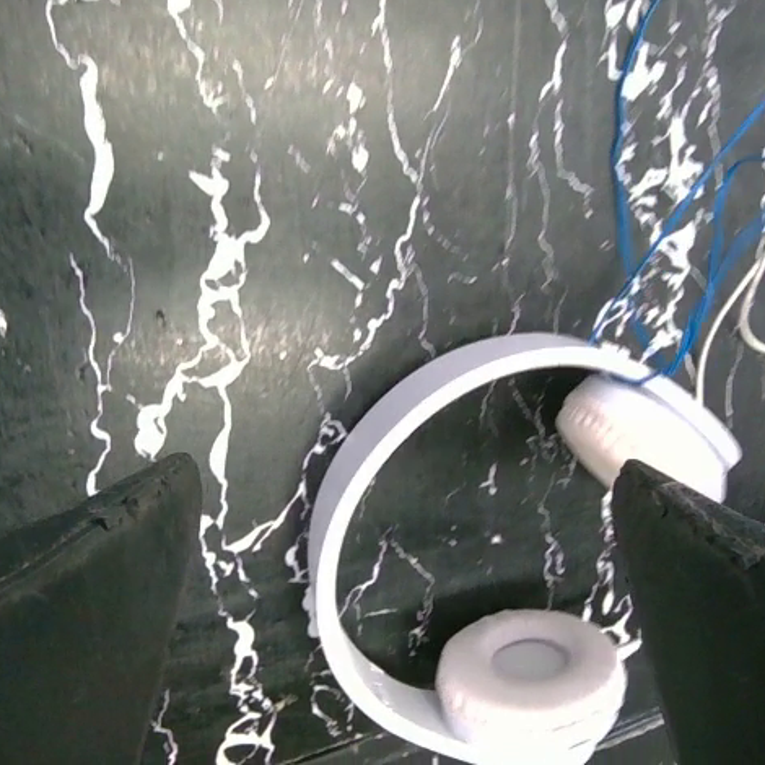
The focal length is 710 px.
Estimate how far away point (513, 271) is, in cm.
31.5
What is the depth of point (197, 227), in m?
0.254
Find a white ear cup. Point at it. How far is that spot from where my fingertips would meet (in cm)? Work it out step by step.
Where the fingertips would meet: pixel (404, 465), depth ≈ 14.9 cm
White ear cup: pixel (531, 668), depth ≈ 33.2 cm
Forward = object depth - fingertip depth = 33.2 - 14.9 = 18.3 cm
Right of the fingertips ≈ 5.7 cm
Down from the fingertips ≈ 11.8 cm
Total distance = √(forward² + right² + down²) = √(18.3² + 5.7² + 11.8²) = 22.5 cm
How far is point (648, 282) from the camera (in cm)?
35.0
